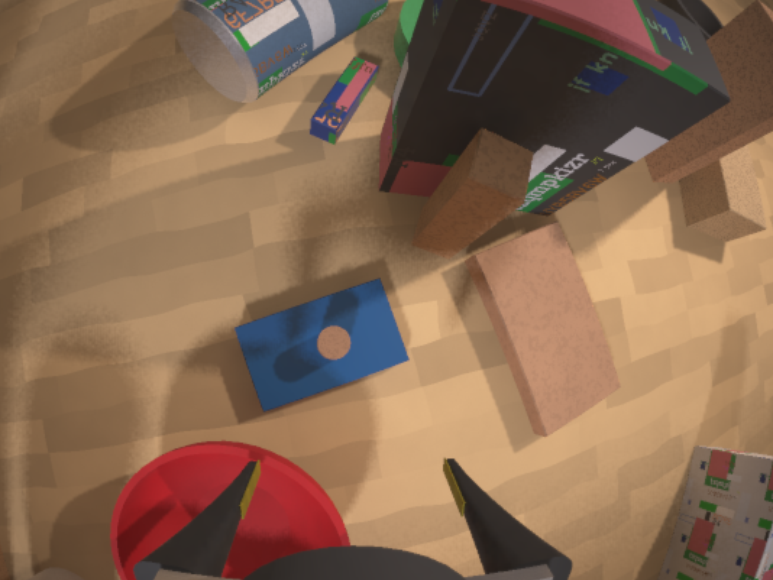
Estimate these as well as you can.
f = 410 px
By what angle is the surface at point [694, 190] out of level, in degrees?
90 deg.
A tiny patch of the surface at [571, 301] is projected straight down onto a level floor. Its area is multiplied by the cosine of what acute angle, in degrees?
0 deg.
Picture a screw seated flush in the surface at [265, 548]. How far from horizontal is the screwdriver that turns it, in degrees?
90 deg.
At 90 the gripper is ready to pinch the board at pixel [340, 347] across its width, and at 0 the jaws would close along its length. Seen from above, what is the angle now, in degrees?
19 deg.
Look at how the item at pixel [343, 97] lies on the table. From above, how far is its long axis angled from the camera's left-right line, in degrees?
65 deg.
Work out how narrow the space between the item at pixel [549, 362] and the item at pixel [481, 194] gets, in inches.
0.3 inches.
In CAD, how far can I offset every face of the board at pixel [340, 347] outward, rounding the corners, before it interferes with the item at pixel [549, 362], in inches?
2.0 inches.
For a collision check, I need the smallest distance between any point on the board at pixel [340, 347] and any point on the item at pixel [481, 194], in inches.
1.1 inches.
